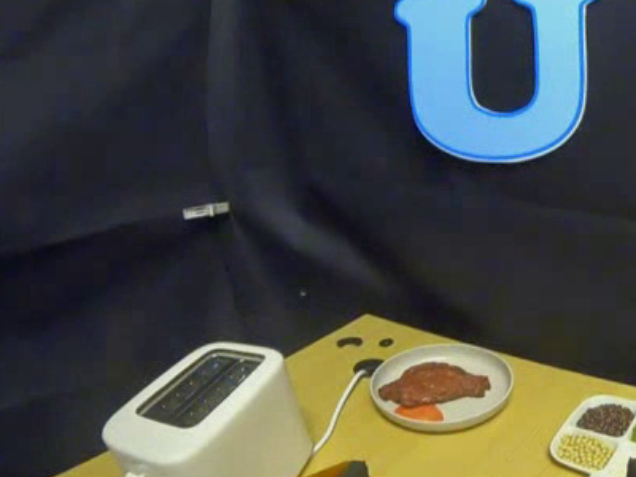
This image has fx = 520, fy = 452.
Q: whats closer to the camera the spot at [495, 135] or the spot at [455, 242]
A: spot at [495, 135]
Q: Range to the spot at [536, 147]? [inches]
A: 25.9
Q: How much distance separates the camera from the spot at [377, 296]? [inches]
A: 39.4
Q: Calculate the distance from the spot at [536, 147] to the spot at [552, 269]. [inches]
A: 8.2
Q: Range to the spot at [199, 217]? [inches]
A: 44.9
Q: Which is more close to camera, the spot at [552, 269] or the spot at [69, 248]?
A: spot at [552, 269]
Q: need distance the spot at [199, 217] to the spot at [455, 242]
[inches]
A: 23.1
